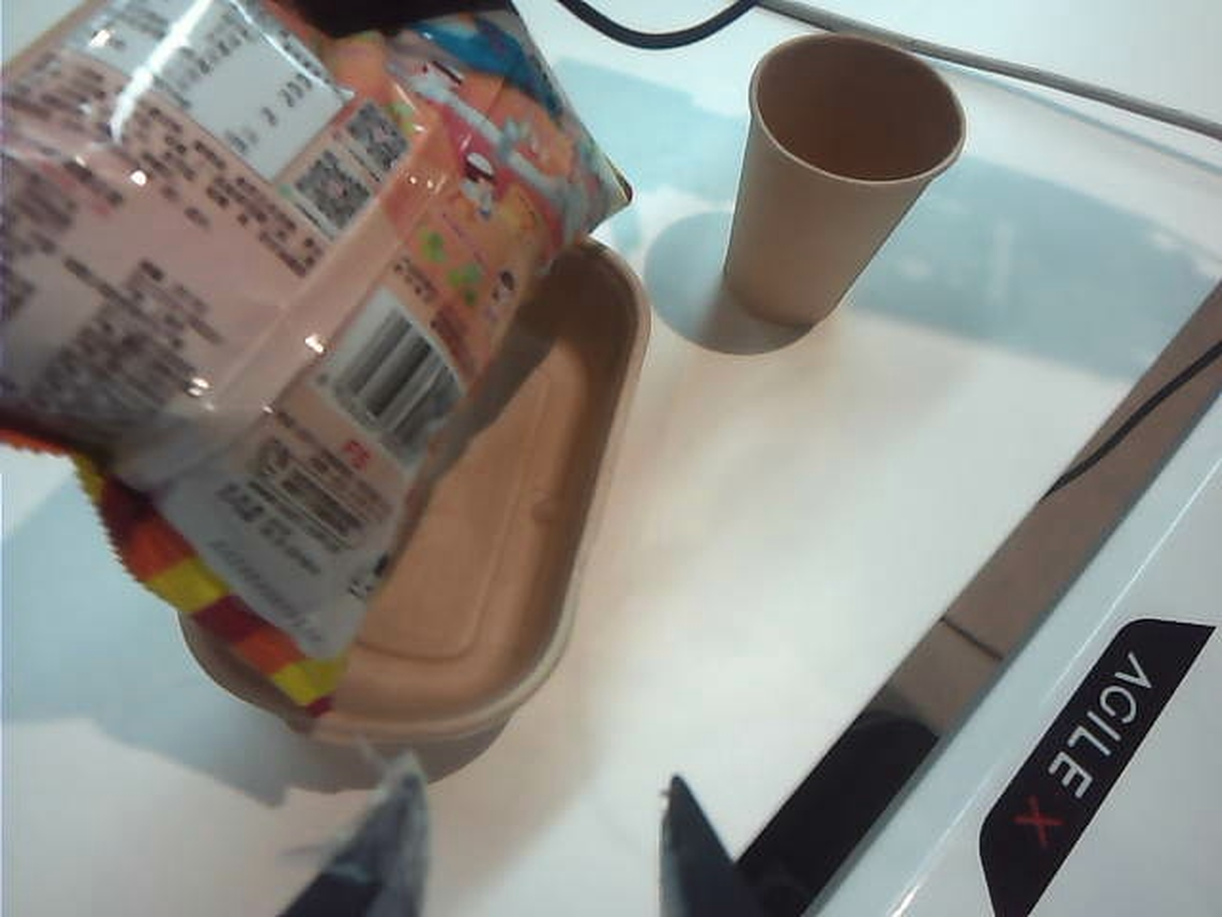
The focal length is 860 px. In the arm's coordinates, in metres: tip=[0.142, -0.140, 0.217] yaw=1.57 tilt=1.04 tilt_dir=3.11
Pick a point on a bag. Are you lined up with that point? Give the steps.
Bag: at (251, 287)
Where the gripper would land if it went straight down: (554, 913)
Error right in the picture ≈ -0.059 m
Error up in the picture ≈ 0.091 m
Picture right, in the arm's axes = (cos(yaw), sin(yaw)) = (cos(1.57), sin(1.57)) = (0.001, 1.000)
Picture up, in the arm's axes = (-sin(yaw), cos(yaw)) = (-1.000, 0.001)
Move = error right * picture right + error up * picture up = -0.059 * (0.001, 1.000) + 0.091 * (-1.000, 0.001) = (-0.091, -0.059) m
Goal = tip + move = (0.142, -0.140) + (-0.091, -0.059) = (0.051, -0.199) m
Distance to move = sqrt((-0.091)^2 + (-0.059)^2) = 0.108 m
Lined up (within 0.02 m)? 0.108 >= 0.02, so no
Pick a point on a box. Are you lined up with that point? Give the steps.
Box: at (537, 554)
Where the gripper would land if it went straight down: (554, 913)
Error right in the picture ≈ -0.012 m
Error up in the picture ≈ 0.110 m
Picture right, in the arm's axes = (cos(yaw), sin(yaw)) = (cos(1.57), sin(1.57)) = (0.001, 1.000)
Picture up, in the arm's axes = (-sin(yaw), cos(yaw)) = (-1.000, 0.001)
Move = error right * picture right + error up * picture up = -0.012 * (0.001, 1.000) + 0.110 * (-1.000, 0.001) = (-0.110, -0.012) m
Goal = tip + move = (0.142, -0.140) + (-0.110, -0.012) = (0.032, -0.152) m
Distance to move = sqrt((-0.110)^2 + (-0.012)^2) = 0.111 m
Lined up (within 0.02 m)? 0.111 >= 0.02, so no
